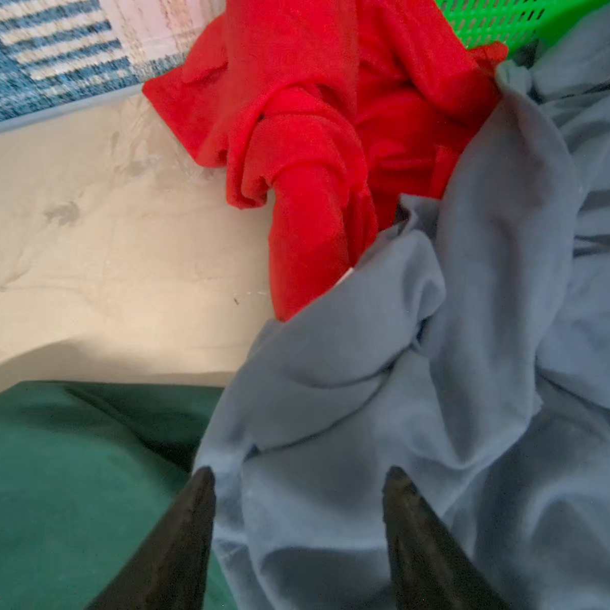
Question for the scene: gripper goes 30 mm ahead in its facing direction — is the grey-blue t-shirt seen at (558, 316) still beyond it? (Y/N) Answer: Y
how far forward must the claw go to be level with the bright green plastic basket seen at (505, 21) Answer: 223 mm
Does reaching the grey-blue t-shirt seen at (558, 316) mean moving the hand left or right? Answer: Right
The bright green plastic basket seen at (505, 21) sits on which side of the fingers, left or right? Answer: Right
